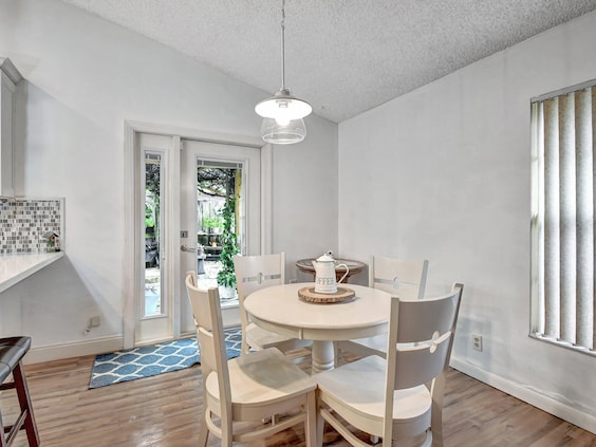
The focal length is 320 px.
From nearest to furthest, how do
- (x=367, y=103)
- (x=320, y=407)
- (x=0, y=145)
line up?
(x=320, y=407) → (x=0, y=145) → (x=367, y=103)

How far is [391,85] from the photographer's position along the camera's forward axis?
2949 millimetres

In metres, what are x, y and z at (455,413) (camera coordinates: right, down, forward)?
(0.98, 1.18, 2.02)

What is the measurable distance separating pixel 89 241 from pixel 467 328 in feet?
10.6

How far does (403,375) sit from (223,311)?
8.44 feet

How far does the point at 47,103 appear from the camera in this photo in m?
2.61

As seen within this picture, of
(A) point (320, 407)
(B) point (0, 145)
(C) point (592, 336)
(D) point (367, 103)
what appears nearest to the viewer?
(A) point (320, 407)

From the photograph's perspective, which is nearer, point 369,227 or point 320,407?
point 320,407

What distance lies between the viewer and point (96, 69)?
2784 mm

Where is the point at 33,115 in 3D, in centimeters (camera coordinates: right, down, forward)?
(-220, -89, 257)

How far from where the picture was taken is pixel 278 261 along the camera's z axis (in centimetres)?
252

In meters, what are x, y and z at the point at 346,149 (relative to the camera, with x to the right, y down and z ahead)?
(0.58, -0.89, 3.86)

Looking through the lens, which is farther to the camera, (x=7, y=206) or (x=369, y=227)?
(x=369, y=227)

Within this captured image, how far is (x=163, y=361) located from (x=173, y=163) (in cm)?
182

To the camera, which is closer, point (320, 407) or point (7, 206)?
point (320, 407)

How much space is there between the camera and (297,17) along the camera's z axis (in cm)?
235

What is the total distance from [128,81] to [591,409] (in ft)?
13.6

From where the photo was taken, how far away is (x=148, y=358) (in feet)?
8.83

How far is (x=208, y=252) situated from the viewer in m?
3.35

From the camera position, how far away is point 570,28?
1.94m

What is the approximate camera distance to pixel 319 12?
226cm

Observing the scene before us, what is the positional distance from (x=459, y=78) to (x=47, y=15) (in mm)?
3451

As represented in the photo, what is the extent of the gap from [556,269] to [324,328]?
5.38ft
